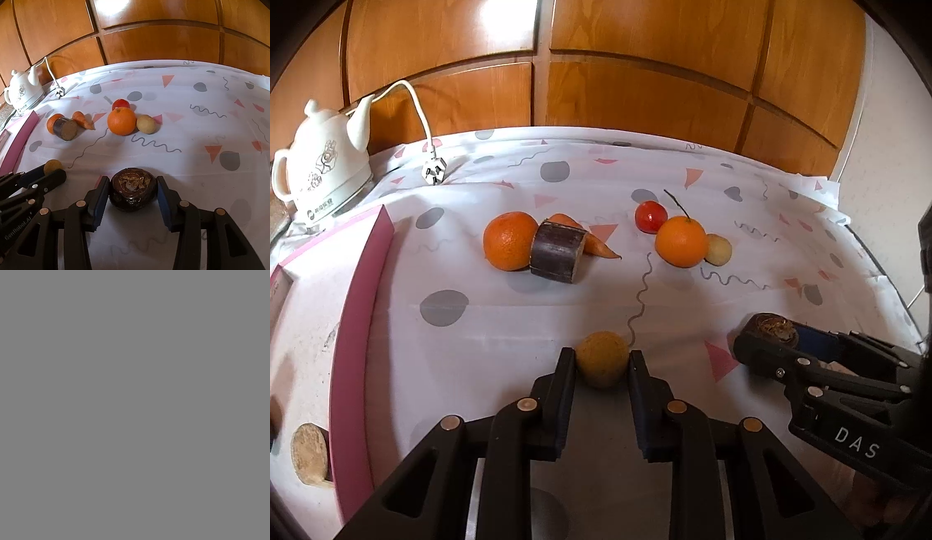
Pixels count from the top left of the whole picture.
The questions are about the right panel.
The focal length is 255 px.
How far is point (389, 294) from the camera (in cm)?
12.8
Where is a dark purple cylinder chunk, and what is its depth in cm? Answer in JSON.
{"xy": [557, 258], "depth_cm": 13.9}
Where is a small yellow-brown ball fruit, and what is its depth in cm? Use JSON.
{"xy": [601, 363], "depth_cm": 10.7}
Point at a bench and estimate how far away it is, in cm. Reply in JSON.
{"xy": [684, 175], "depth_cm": 26.8}
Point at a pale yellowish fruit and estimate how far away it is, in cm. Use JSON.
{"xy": [718, 249], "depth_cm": 18.3}
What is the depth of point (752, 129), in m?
0.36
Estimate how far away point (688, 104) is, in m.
0.33
